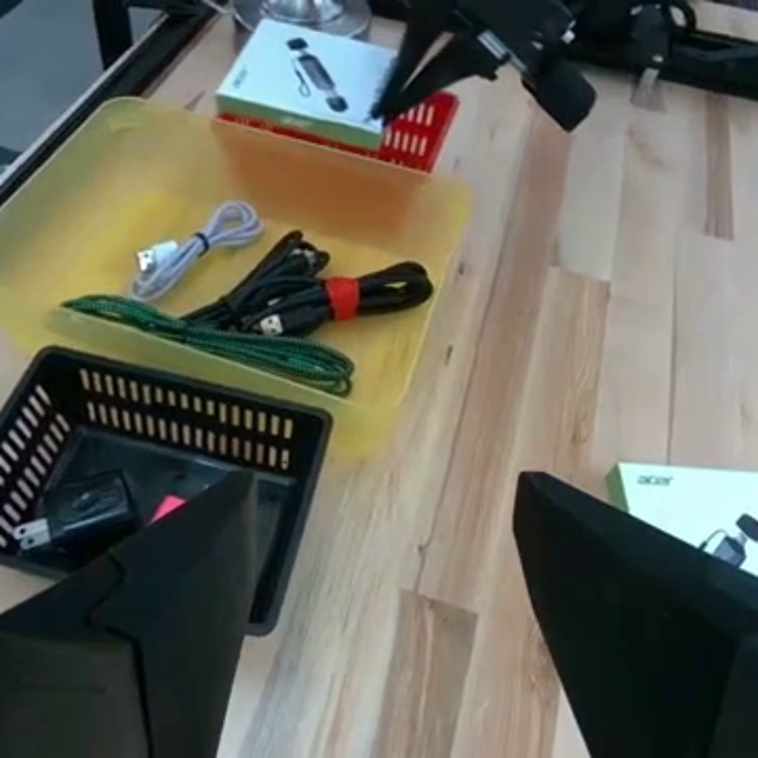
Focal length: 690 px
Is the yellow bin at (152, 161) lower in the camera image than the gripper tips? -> No.
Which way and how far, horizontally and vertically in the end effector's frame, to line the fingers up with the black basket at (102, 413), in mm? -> The alignment correction needed for the black basket at (102, 413) in the end effector's frame is 133 mm left and 84 mm down.
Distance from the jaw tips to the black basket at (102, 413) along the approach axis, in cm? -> About 24.2 cm along the axis.
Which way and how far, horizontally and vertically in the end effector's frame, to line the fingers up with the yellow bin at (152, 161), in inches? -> To line the gripper up with the yellow bin at (152, 161) in its own frame, it should move 5.4 in left and 1.6 in up.
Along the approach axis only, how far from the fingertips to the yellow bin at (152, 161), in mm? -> Around 414 mm to go.
